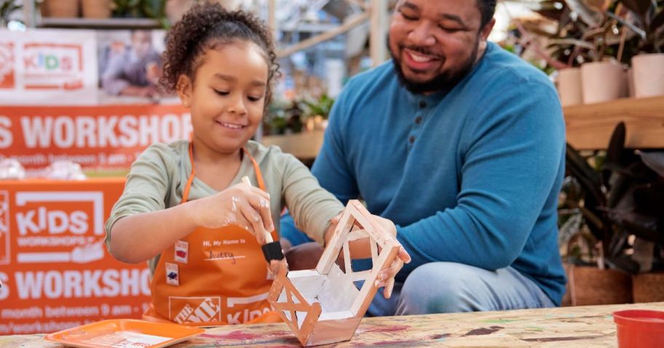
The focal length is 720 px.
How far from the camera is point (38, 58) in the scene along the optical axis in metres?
3.28

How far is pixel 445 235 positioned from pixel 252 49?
0.68 metres

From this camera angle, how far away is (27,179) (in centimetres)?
304

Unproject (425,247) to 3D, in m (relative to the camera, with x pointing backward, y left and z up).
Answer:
(-1.82, -0.24, -0.19)

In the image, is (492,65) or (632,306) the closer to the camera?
(632,306)

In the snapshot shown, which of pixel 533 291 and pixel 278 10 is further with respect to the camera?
pixel 278 10

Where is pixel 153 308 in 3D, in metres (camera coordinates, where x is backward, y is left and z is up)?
(-1.84, 0.46, -0.35)

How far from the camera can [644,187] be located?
2648 millimetres

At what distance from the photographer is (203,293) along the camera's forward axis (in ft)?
5.78

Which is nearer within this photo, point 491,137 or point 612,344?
point 612,344

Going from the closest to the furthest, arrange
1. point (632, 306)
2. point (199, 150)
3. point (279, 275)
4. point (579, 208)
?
point (279, 275) < point (632, 306) < point (199, 150) < point (579, 208)

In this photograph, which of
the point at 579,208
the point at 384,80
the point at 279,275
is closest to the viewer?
the point at 279,275

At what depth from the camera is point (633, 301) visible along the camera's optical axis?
288 centimetres

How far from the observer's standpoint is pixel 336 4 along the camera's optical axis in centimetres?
1012

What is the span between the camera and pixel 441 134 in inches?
80.2

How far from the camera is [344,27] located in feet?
19.8

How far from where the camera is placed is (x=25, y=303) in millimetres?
2895

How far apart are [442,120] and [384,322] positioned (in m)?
0.82

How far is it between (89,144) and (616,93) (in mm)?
2292

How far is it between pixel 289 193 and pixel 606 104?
5.27 ft

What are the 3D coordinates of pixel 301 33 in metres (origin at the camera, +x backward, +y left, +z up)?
(-11.53, 0.50, 2.26)

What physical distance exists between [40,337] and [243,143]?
72 centimetres

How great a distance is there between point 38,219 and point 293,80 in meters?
7.14
